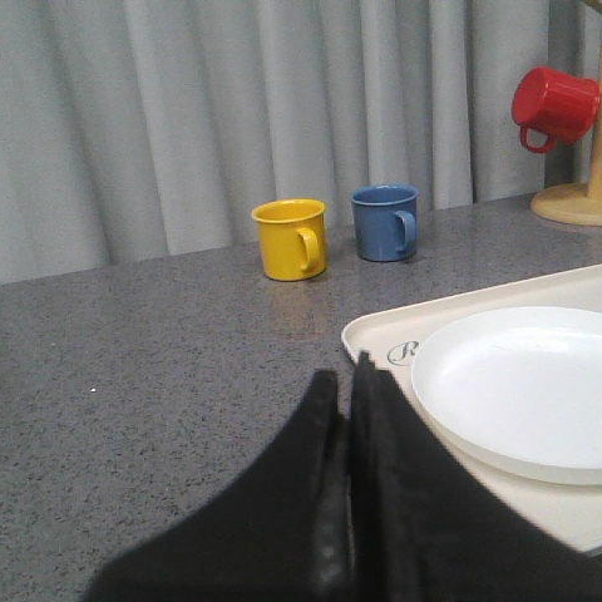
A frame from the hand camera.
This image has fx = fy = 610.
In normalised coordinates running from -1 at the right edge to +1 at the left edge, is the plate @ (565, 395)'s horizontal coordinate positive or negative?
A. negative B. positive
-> A
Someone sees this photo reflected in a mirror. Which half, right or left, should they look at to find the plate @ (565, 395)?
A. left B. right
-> A
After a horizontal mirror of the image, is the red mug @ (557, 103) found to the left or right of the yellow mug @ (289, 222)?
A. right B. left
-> B
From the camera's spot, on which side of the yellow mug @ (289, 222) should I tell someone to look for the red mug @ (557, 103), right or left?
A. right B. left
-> A
